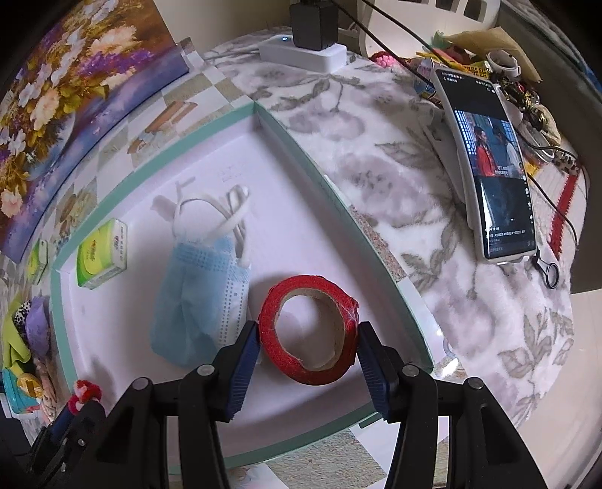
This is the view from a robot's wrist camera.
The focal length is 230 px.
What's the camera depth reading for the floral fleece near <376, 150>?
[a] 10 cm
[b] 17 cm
b
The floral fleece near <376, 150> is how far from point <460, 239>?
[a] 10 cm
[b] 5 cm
a
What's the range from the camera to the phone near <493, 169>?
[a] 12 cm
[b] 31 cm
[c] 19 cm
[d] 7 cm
a
